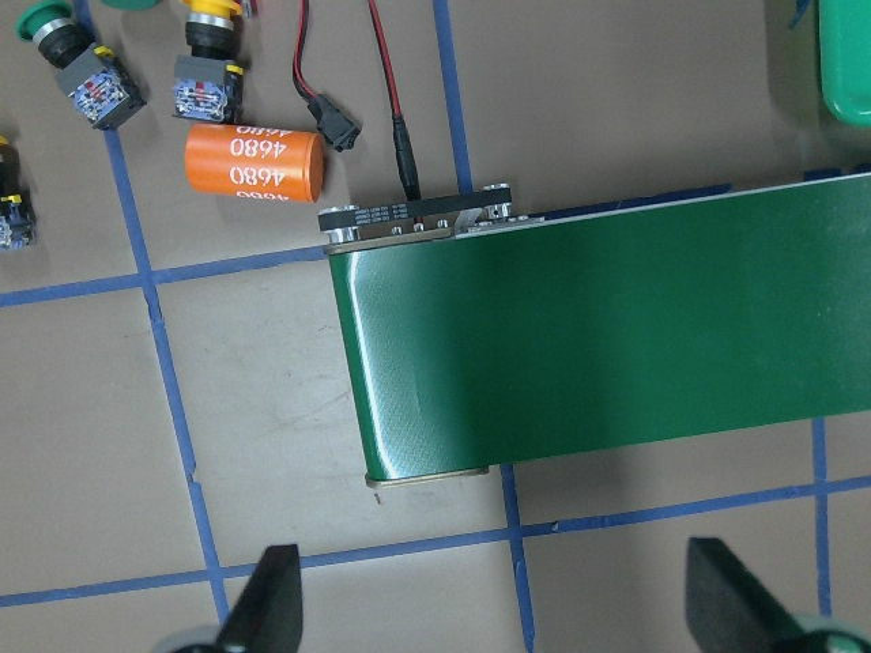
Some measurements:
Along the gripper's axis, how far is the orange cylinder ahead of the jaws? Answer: 0.256 meters
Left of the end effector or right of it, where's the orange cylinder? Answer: left
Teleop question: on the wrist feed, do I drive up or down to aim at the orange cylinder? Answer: up
